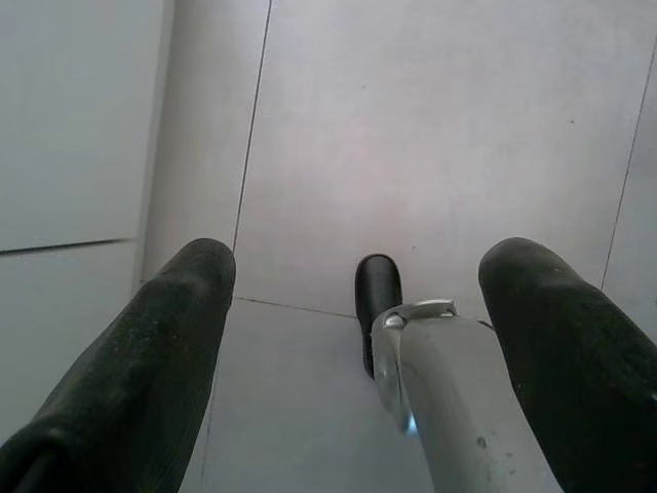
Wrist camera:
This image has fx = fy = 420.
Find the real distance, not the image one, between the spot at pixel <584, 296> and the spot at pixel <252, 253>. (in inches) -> 23.0
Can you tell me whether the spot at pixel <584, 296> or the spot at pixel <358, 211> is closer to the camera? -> spot at pixel <584, 296>
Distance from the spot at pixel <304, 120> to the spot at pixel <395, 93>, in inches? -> 5.5
